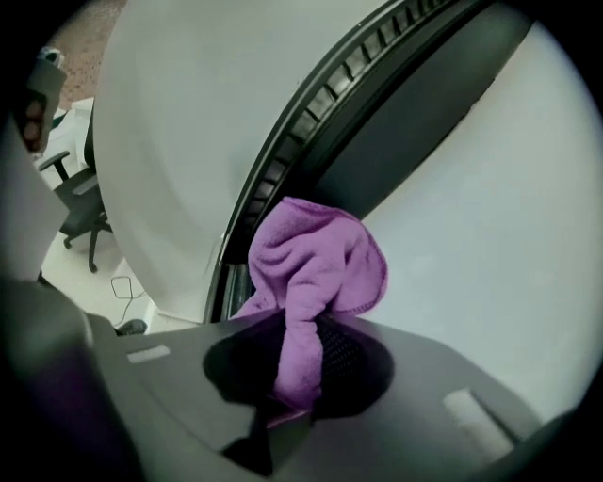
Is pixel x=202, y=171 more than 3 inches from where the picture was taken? yes
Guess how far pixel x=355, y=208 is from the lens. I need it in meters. 0.108 meters
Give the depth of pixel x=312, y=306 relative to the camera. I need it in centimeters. 8.8 centimeters
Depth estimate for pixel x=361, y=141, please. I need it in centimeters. 7.2 centimeters
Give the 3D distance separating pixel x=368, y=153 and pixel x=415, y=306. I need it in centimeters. 9.8 centimeters
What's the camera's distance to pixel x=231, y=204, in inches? 7.4 inches
